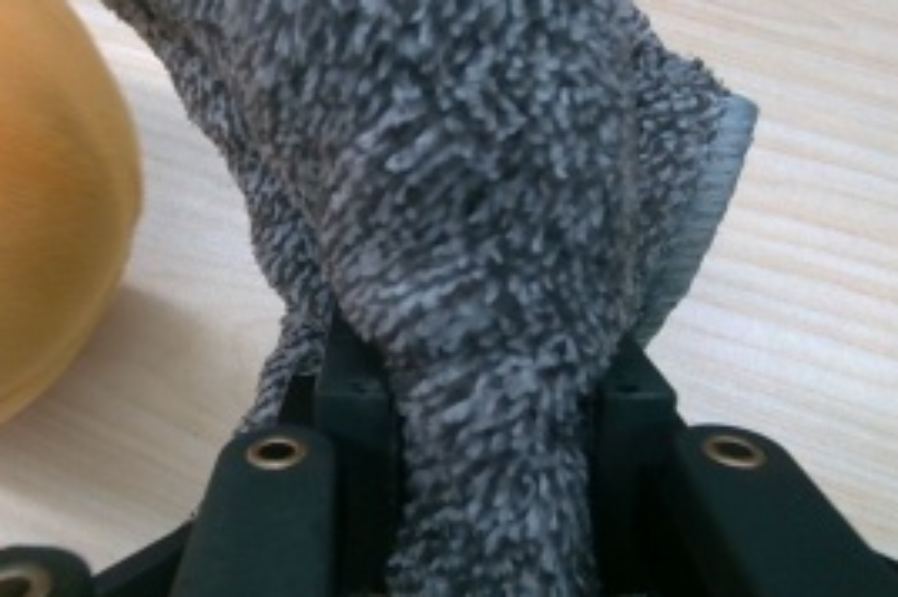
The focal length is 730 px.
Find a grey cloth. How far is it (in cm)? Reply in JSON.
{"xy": [477, 135], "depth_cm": 7.2}
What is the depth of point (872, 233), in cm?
20.6
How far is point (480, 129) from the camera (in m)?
0.071
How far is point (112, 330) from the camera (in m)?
0.197
